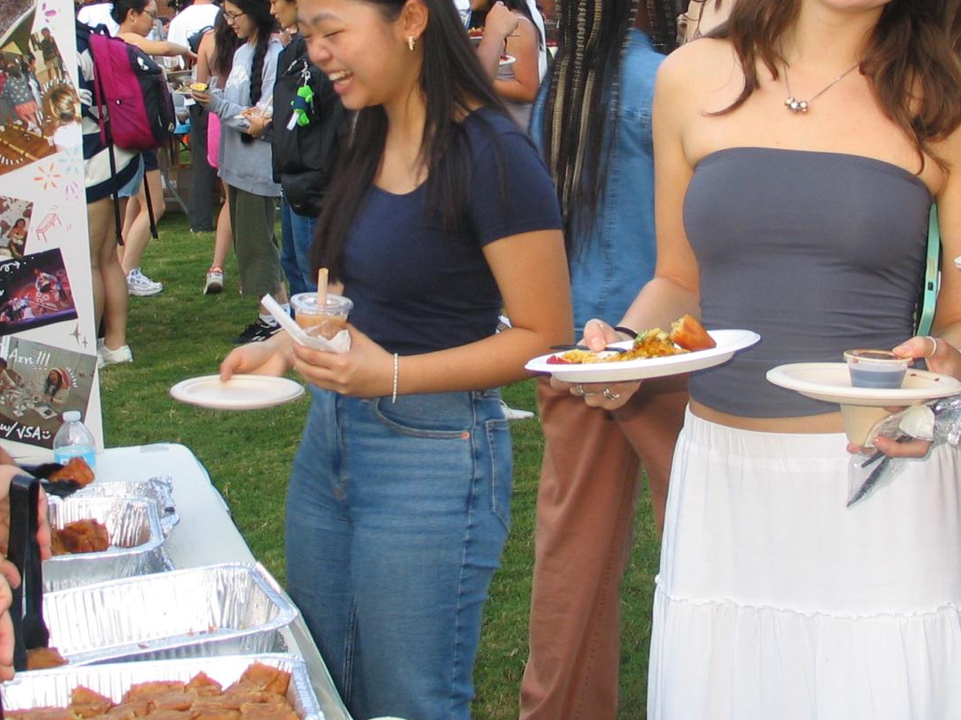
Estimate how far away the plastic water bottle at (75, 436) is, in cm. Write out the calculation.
Opposite edges: (69, 410), (68, 460)
True size ≈ 13.4 cm
Size in pixels = √((69 - 68)² + (460 - 410)²) = 50 px
Focal length ≈ 1330 px
Distance from the camera = focal length · true size / size in pixels = 1330 · 13.4 / 50 = 356.4 cm
